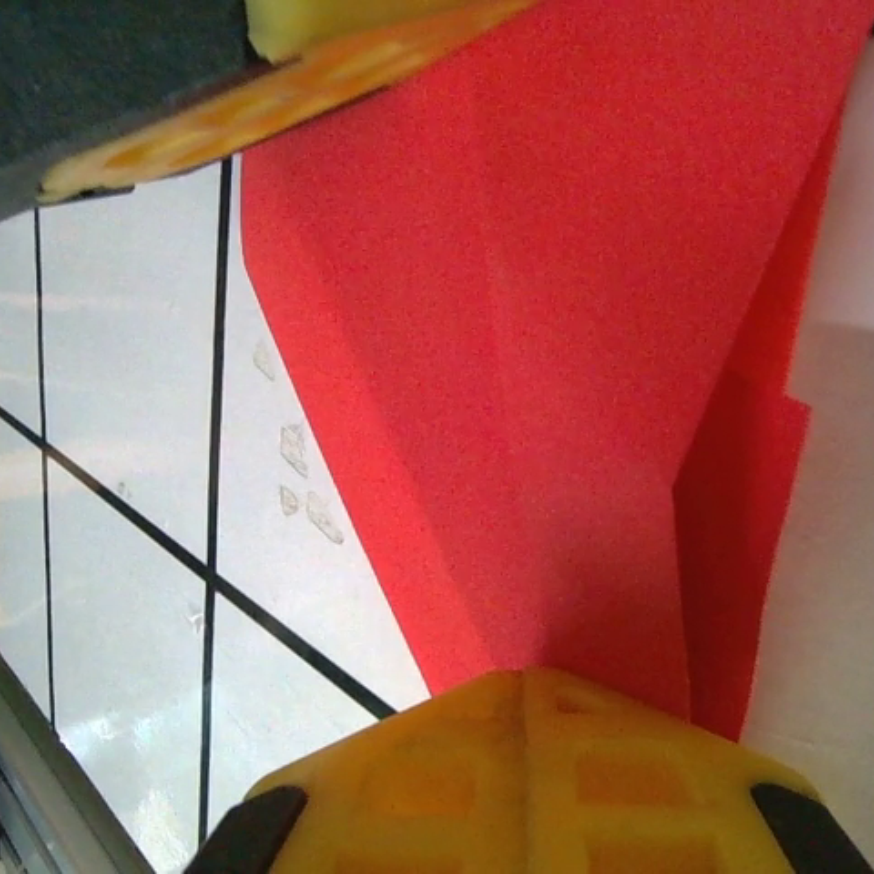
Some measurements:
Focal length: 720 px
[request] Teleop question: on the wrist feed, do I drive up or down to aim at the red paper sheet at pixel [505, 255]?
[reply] up
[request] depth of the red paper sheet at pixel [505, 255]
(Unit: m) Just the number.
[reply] 0.086
